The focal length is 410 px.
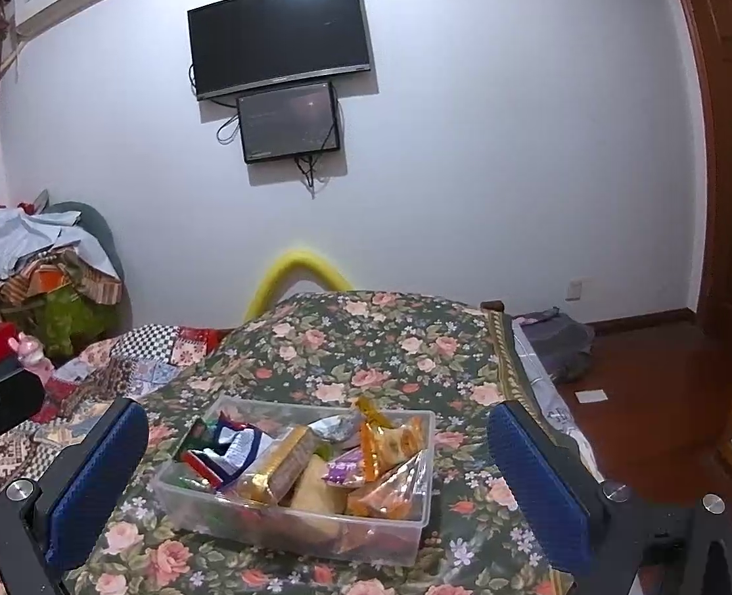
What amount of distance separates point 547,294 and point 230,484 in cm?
175.4

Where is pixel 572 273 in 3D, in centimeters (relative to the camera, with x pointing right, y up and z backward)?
(97.7, 11.0, -173.9)

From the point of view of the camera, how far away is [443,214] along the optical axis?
5.424 feet

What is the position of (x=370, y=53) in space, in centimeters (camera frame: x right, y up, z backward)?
(4.3, 97.1, -142.2)

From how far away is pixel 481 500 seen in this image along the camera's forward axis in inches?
14.04

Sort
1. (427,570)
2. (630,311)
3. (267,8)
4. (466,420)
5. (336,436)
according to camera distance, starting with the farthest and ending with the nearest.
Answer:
(630,311) > (267,8) > (466,420) > (336,436) > (427,570)

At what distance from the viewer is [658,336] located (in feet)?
5.661

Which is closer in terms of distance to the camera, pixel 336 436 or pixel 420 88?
pixel 336 436

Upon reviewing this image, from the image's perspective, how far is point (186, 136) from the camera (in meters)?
1.532

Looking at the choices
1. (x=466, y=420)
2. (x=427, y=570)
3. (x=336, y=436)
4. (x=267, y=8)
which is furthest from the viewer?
(x=267, y=8)

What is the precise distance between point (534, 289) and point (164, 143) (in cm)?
178.6

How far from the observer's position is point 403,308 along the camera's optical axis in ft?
2.937

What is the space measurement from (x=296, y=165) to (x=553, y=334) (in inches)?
48.86

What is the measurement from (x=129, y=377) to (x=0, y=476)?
0.521m

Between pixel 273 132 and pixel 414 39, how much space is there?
2.290 feet

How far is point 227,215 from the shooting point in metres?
1.652

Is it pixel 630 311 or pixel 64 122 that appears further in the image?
pixel 630 311

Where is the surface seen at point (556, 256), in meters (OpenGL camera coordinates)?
(0.877, 0.184, -1.712)

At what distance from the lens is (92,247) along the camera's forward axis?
149.0 cm

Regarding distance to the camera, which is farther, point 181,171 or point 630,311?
point 630,311

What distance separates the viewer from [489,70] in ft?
4.729

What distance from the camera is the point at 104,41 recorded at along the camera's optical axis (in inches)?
53.09

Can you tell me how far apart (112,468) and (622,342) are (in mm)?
2147
